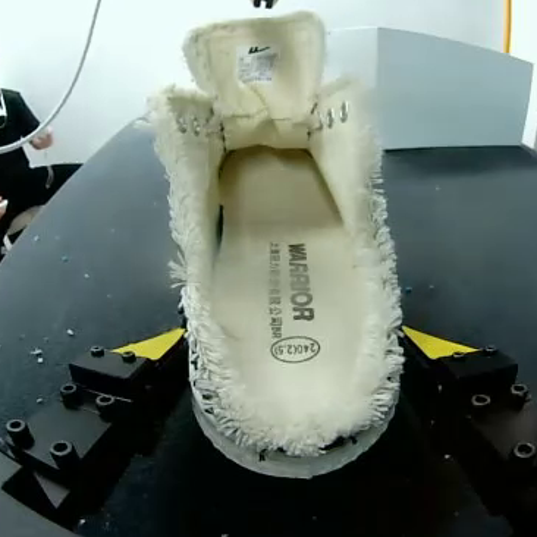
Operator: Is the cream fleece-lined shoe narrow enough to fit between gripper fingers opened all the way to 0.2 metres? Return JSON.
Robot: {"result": true}
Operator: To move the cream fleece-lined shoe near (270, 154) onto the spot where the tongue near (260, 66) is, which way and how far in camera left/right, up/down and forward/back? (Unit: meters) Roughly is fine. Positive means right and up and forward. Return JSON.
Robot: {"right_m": 0.00, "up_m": 0.05, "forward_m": -0.03}
